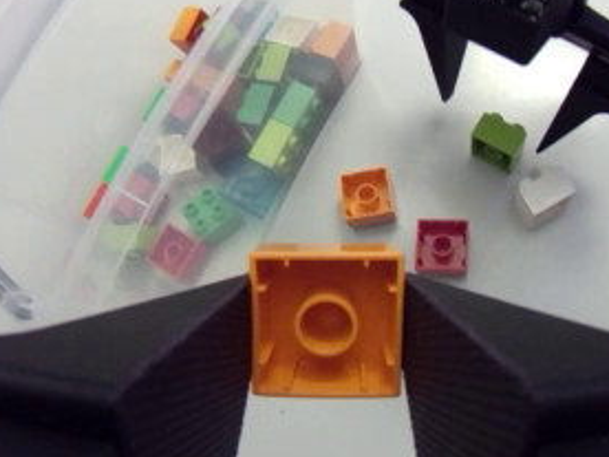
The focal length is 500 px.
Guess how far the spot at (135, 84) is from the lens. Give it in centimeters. 36.2 centimeters
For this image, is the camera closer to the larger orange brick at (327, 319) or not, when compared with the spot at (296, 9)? yes
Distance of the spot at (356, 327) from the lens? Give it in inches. 4.1 inches
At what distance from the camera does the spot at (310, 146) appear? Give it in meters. 0.355 meters
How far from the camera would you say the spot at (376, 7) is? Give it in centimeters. 38.0 centimeters
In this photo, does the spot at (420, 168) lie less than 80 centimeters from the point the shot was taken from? yes
